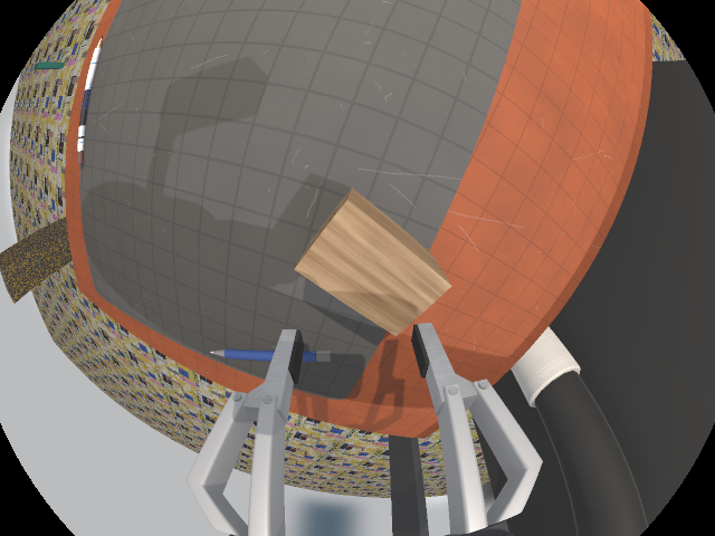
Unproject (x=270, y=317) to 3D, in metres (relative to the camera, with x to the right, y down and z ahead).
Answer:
(-0.073, 0.042, 0.194)

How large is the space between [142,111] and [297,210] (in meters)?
0.170

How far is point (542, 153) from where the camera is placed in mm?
127

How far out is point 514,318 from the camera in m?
0.192

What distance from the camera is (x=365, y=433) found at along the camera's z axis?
4.930 ft

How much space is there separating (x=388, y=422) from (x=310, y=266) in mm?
260

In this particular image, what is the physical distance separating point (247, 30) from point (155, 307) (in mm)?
271

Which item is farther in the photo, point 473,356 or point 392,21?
point 473,356

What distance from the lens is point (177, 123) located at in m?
0.122

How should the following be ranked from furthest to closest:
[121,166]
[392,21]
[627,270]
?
1. [627,270]
2. [121,166]
3. [392,21]

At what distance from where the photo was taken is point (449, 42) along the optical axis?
9.9 cm

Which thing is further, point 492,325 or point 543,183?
point 492,325

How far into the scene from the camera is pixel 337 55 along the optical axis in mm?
107

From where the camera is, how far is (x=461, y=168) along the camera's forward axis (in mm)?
137

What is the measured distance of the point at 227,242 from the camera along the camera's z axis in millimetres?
164

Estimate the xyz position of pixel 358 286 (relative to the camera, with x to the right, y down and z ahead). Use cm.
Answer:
(0.0, 1.0, 12.6)

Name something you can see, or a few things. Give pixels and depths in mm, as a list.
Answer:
- block (373,265): 121 mm
- pen (268,354): 205 mm

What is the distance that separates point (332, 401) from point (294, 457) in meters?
2.443
